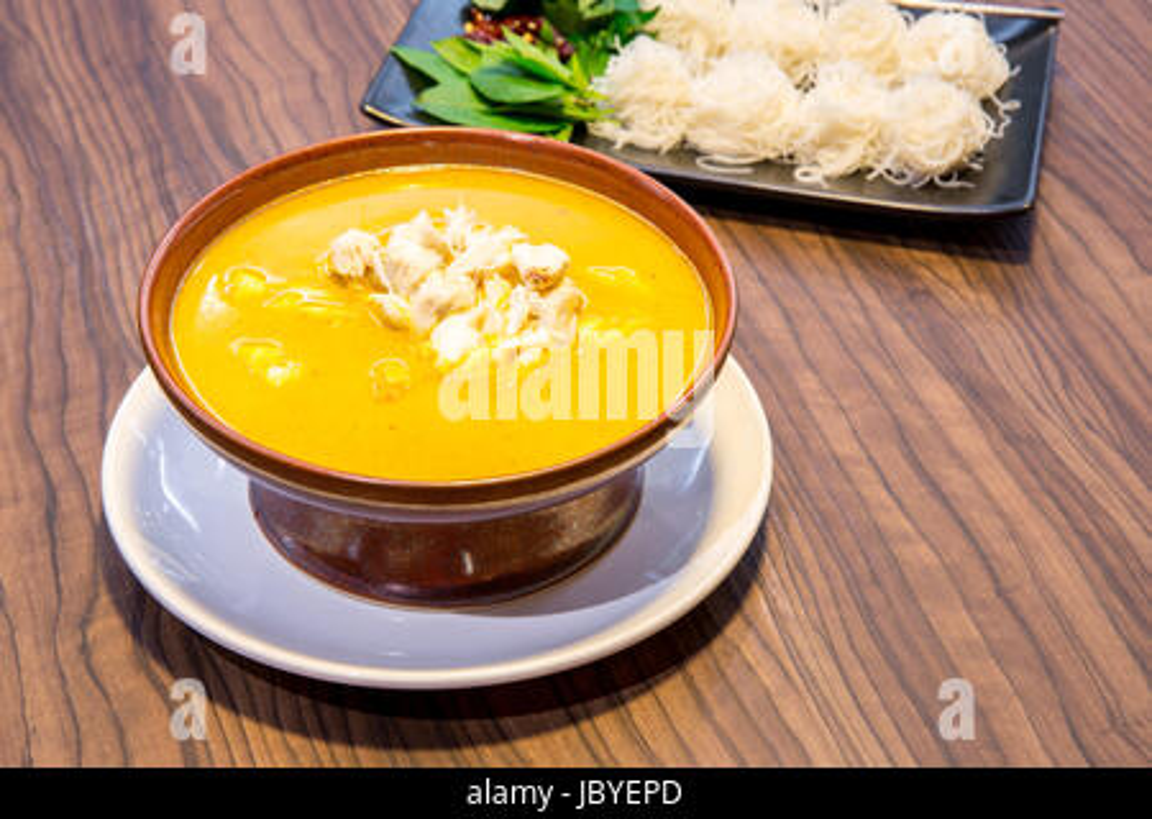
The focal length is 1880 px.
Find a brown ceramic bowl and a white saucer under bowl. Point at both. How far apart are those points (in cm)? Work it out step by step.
Brown ceramic bowl: pixel (436, 513), depth ≈ 54.6 cm
White saucer under bowl: pixel (426, 646), depth ≈ 57.0 cm
Offset across the image ≈ 4.2 cm
Depth offset = 57.0 − 54.6 = 2.4 cm
Straight-line distance = √(offset across the image² + depth offset²) = √(4.2² + 2.4²) = 4.8 cm
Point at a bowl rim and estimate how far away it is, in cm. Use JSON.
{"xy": [428, 490], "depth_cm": 53.8}
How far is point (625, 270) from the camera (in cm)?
63.5
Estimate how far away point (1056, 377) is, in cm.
71.4
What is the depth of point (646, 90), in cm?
82.5
